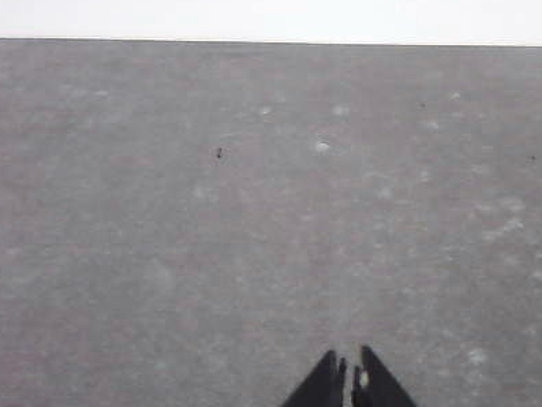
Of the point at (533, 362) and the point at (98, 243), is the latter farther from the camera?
Yes
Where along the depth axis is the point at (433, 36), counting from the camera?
69.6 cm
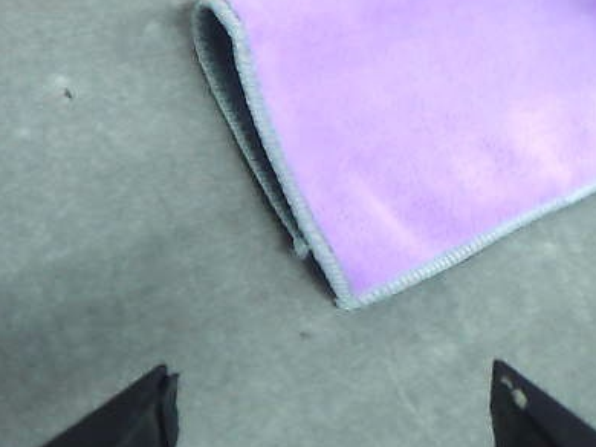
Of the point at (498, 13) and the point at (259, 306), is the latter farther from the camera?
No
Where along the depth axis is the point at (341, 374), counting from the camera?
26.0 cm
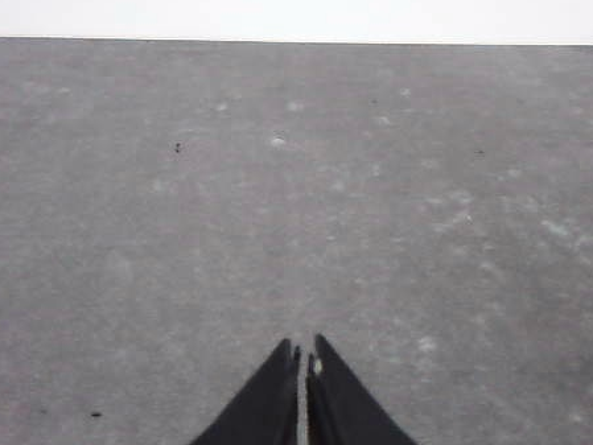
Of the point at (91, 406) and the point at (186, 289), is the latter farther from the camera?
Yes
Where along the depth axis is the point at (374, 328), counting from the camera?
30.3 cm
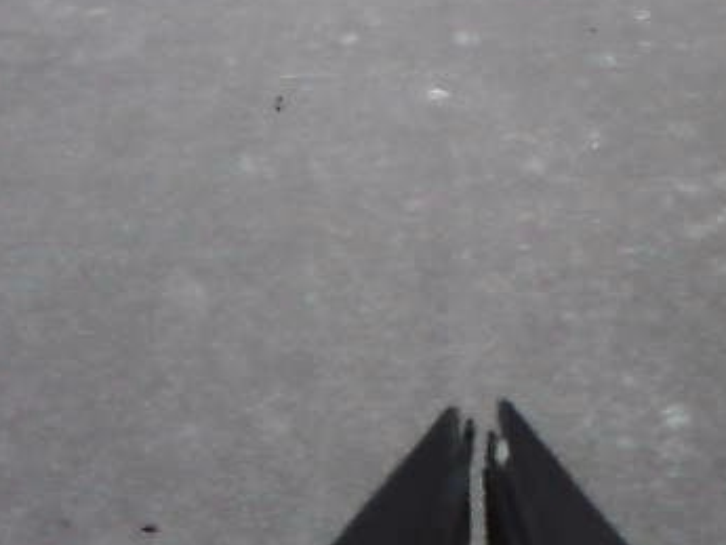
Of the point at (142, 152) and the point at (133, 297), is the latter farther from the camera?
No
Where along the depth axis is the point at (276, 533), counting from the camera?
26.2 cm
